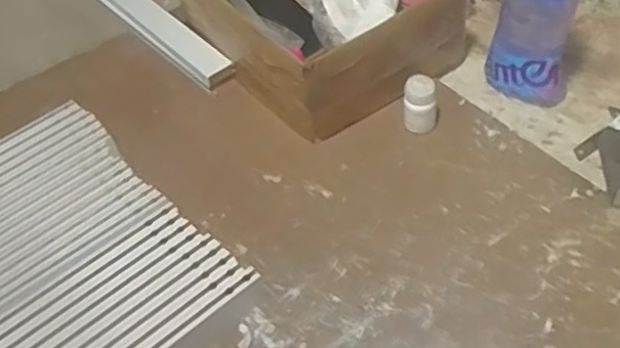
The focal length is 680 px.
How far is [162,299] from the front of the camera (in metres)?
0.647

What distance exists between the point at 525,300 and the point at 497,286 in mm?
29

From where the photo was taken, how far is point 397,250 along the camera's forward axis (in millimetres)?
698

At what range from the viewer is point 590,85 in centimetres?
84.9

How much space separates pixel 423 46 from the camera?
31.95 inches

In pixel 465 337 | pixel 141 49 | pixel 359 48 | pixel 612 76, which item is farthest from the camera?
pixel 141 49

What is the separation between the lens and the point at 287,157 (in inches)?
31.41

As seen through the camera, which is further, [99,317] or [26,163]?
[26,163]

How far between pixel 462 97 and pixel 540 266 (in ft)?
0.846

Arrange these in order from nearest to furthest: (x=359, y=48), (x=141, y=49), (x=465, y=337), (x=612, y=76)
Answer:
(x=465, y=337) → (x=359, y=48) → (x=612, y=76) → (x=141, y=49)

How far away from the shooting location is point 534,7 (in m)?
0.729

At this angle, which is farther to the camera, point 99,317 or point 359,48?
point 359,48

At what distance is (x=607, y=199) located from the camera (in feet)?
2.291

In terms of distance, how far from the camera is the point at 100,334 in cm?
63.1

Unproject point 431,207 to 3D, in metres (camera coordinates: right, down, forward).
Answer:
(0.132, 0.036, 0.727)

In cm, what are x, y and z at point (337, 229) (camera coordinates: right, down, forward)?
(3.0, 6.0, 72.6)

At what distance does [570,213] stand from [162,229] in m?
0.424

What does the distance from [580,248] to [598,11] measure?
1.437 feet

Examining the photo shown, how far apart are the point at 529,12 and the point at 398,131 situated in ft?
0.661

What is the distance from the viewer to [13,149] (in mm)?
815

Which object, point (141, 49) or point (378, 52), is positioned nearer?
point (378, 52)

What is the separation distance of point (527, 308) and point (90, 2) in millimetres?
819

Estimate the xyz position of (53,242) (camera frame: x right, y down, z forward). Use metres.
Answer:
(-0.267, 0.071, 0.718)
